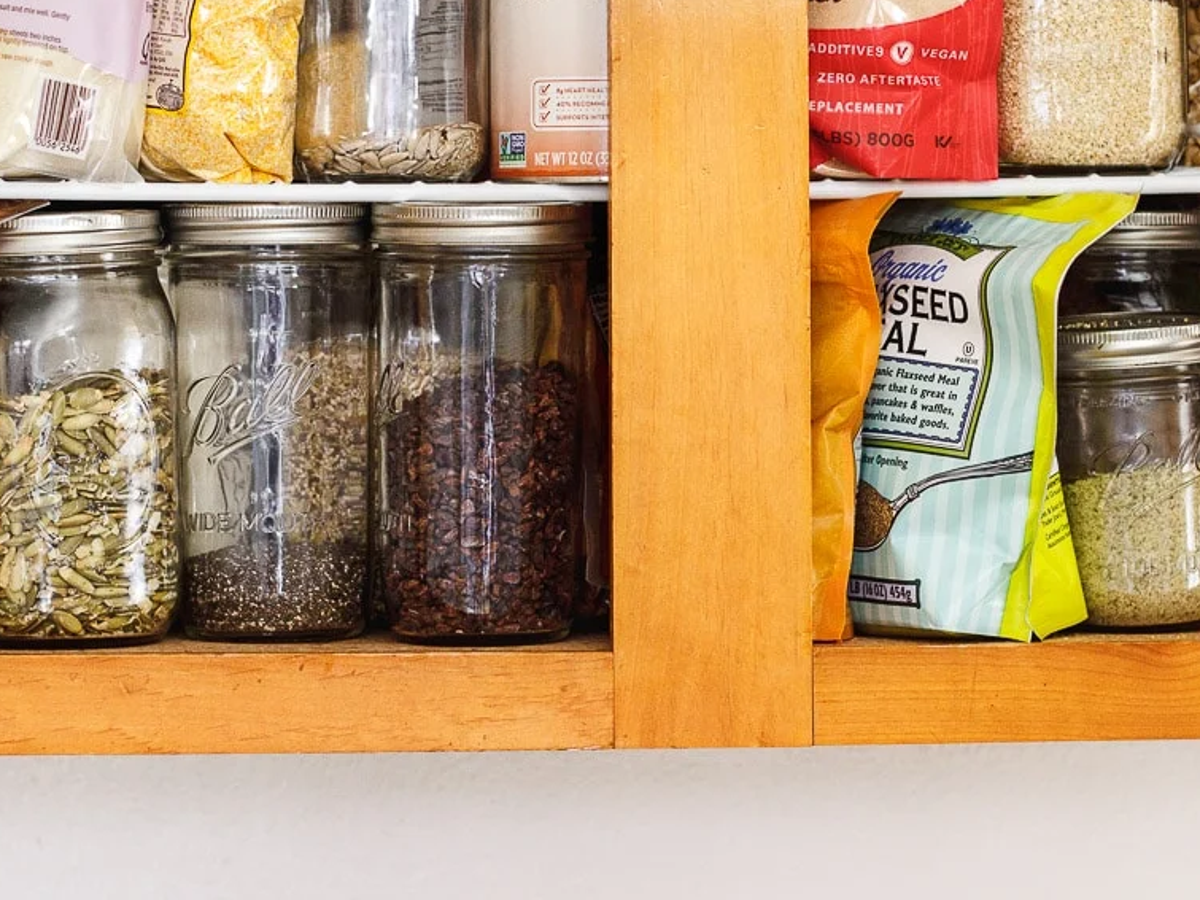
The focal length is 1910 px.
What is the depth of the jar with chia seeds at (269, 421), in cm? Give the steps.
Edges: (269, 203), (269, 639)
True span ≈ 23.9 cm
Span in the image = 639 - 203 = 436 px
Distance = focal length · true span / span in the image = 1910 · 23.9 / 436 = 104.7 cm
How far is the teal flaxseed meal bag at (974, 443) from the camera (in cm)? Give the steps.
Edges: (1005, 197), (974, 636)
True span ≈ 24.1 cm
Span in the image = √((1005 - 974)² + (636 - 197)²) = 440 px
Distance = focal length · true span / span in the image = 1910 · 24.1 / 440 = 104.6 cm
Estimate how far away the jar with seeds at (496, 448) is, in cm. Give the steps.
Edges: (482, 203), (482, 641)
True span ≈ 23.8 cm
Span in the image = 641 - 203 = 438 px
Distance = focal length · true span / span in the image = 1910 · 23.8 / 438 = 103.8 cm
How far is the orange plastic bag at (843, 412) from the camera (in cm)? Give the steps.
Edges: (863, 197), (815, 641)
True span ≈ 24.3 cm
Span in the image = √((863 - 815)² + (641 - 197)²) = 447 px
Distance = focal length · true span / span in the image = 1910 · 24.3 / 447 = 103.8 cm
